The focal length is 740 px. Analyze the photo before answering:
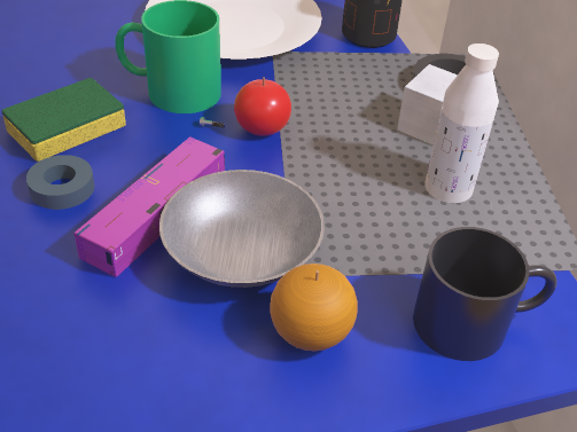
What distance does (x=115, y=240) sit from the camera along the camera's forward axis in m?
0.689

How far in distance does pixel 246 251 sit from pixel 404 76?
15.41 inches

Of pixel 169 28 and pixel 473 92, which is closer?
pixel 473 92

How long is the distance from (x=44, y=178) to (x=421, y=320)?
412 millimetres

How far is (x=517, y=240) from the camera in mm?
764

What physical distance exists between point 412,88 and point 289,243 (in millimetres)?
251

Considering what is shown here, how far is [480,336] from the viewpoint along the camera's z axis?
0.625 metres

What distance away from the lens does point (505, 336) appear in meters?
0.653

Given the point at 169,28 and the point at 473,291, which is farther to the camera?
the point at 169,28

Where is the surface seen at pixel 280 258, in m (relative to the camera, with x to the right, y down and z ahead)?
(-0.008, 0.041, 0.724)

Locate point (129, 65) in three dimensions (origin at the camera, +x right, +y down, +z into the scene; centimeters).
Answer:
(-19.3, -18.2, 90.8)

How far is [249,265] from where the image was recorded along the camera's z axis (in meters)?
0.716

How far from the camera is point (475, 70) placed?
2.313 ft

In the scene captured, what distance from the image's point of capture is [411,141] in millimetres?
879

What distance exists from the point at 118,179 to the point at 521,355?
0.449 meters

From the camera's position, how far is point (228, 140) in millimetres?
865
